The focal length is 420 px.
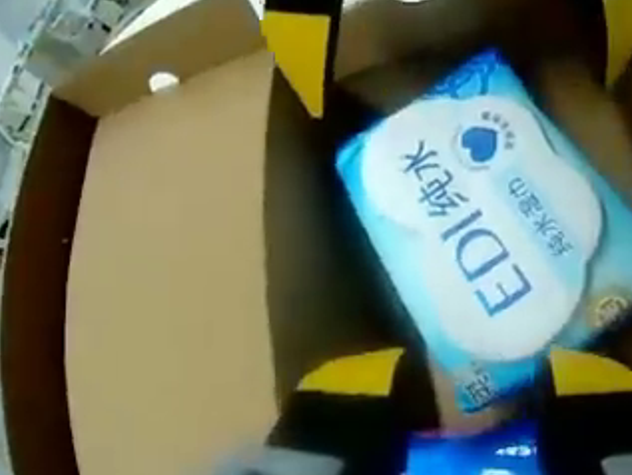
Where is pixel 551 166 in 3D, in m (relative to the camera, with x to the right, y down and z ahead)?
(0.083, -0.024, 0.131)

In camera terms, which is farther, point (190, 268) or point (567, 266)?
point (190, 268)

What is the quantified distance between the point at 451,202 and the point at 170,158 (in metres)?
0.137

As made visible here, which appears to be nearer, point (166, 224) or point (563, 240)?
point (563, 240)

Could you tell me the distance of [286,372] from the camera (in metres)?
0.147

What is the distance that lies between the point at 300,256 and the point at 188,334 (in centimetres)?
5.8

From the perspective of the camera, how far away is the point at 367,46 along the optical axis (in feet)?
0.614

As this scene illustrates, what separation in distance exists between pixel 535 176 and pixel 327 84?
0.265 ft

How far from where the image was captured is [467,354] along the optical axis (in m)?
0.137

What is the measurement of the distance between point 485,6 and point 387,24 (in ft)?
0.154

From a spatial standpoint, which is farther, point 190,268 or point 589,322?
point 190,268

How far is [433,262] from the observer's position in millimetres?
150

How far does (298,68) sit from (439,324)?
10.0cm

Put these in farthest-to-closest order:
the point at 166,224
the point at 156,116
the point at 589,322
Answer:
the point at 156,116 → the point at 166,224 → the point at 589,322

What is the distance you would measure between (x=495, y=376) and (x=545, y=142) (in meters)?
0.088

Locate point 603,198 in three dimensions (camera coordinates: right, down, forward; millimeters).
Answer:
(100, -12, 122)

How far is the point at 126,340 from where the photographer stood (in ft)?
0.586

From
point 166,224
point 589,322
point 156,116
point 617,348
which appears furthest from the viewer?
point 156,116

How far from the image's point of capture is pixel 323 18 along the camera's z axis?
109mm

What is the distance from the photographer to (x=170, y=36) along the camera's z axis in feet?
0.637

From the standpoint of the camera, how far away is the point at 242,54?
202 millimetres

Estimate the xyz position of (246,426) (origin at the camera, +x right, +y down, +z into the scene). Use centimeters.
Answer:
(-3.0, 6.8, 14.2)

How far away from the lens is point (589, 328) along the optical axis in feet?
0.392
